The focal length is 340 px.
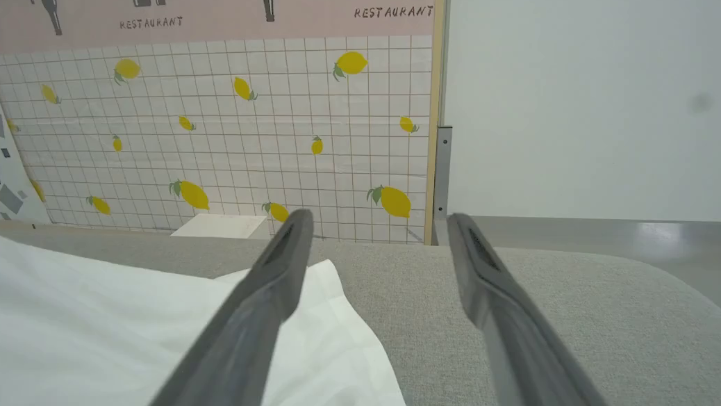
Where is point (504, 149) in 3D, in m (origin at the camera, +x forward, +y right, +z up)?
(1.059, 0.450, 0.167)

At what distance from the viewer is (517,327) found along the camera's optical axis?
0.070 meters

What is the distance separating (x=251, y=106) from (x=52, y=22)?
596 millimetres

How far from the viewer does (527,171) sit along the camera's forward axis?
3.538 ft

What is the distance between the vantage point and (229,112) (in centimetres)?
92.6

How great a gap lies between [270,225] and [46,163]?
2.535 feet

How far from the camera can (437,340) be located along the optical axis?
0.298 metres

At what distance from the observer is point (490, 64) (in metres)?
0.960

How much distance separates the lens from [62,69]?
94.4cm

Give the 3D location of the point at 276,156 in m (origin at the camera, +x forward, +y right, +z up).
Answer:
(0.961, -0.235, 0.132)

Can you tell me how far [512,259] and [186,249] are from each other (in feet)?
1.375

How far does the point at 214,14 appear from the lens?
823mm

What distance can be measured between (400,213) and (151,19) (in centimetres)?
82.8

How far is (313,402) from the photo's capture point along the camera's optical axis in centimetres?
24.3

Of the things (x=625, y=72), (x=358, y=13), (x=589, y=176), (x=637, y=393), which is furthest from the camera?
(x=589, y=176)

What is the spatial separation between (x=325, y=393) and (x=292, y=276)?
0.628 ft

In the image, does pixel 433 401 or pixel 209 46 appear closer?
pixel 433 401

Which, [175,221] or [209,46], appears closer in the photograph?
[209,46]

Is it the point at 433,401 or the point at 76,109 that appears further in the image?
the point at 76,109

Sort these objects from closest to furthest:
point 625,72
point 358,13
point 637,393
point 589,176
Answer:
point 637,393 → point 358,13 → point 625,72 → point 589,176

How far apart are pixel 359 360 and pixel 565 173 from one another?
1043 mm

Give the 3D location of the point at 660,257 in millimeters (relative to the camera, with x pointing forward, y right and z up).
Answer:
(1138, 1028, -188)

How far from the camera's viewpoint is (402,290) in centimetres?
36.2
